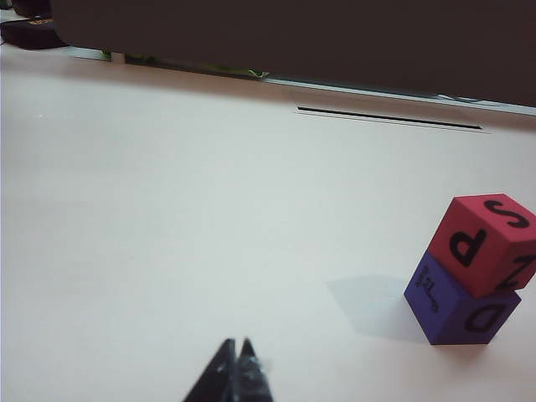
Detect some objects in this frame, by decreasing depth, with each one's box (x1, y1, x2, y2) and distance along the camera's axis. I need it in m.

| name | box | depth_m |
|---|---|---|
| black case | [0, 18, 67, 49] | 0.705 |
| blue letter cube | [405, 252, 521, 344] | 0.273 |
| red letter cube | [428, 194, 536, 297] | 0.251 |

